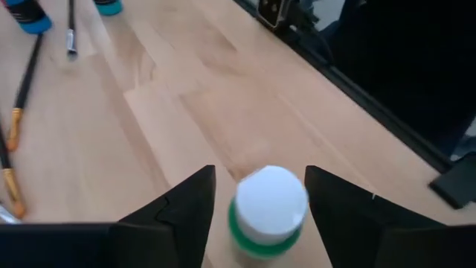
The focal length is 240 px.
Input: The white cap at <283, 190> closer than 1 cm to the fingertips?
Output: No.
